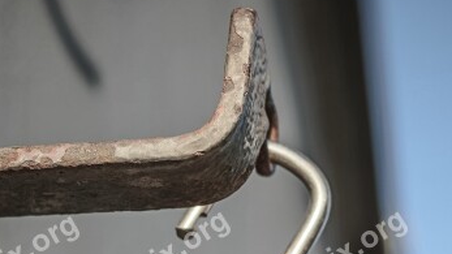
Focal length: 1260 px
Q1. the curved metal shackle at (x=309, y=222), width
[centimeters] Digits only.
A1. 3.0

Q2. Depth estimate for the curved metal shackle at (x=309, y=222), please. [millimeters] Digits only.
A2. 337

